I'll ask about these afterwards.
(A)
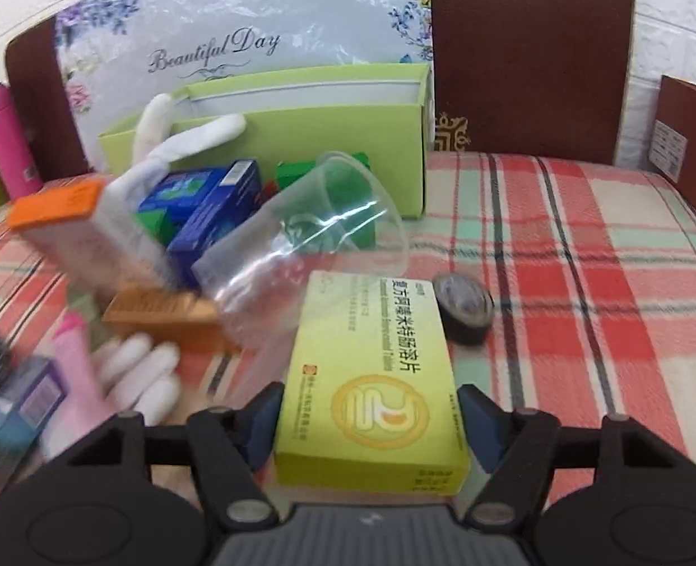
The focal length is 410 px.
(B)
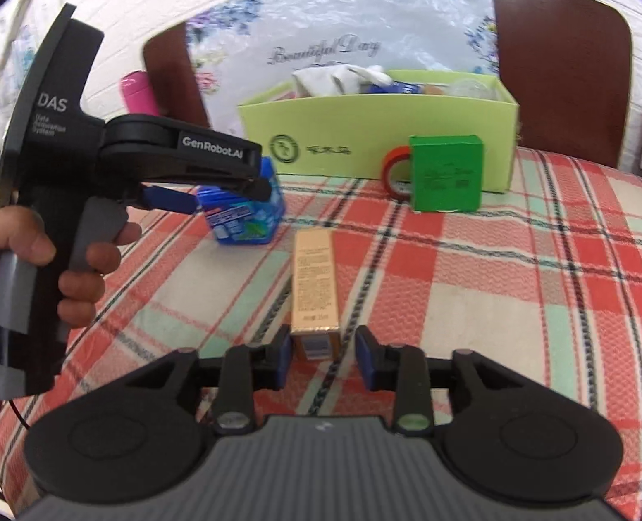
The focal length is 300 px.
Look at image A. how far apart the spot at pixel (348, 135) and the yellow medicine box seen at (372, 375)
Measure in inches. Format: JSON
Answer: {"answer_in": 7.4}
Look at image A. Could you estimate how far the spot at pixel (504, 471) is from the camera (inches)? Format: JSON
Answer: {"answer_in": 2.6}
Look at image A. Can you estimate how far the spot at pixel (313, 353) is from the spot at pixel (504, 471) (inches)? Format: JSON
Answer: {"answer_in": 3.3}
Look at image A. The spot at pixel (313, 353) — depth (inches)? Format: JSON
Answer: {"answer_in": 5.5}
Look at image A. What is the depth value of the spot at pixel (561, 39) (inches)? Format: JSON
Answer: {"answer_in": 12.6}
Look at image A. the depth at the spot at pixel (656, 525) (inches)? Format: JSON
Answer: {"answer_in": 1.6}
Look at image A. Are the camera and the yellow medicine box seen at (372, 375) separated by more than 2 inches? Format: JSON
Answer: {"answer": true}
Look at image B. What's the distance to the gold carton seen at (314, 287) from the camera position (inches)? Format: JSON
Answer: {"answer_in": 5.7}
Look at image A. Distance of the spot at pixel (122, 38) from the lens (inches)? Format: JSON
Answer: {"answer_in": 15.3}
